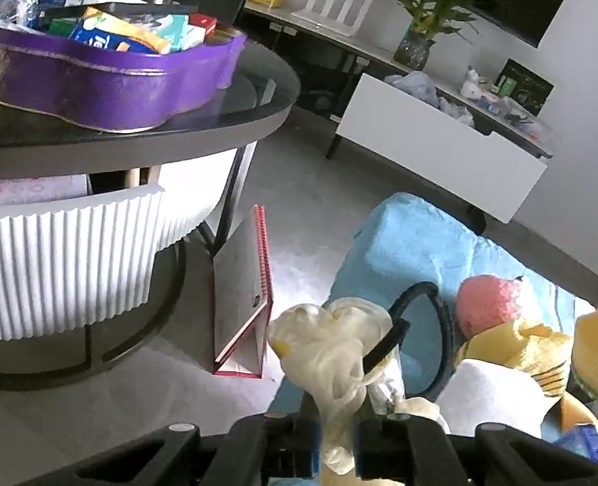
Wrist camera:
point [69, 50] range from camera: 24.7 cm
sensor-to-round dark table at [107, 140] distance: 28.6 cm
line length the purple tin at [95, 76] to the red notebook at [245, 301]: 43.6 cm
the red notebook at [245, 301] camera distance: 63.9 cm
camera range to the purple tin at [95, 76]: 25.7 cm
closer to camera (the cream rubber glove at [333, 360] vs the blue cloth at [394, 231]): the cream rubber glove
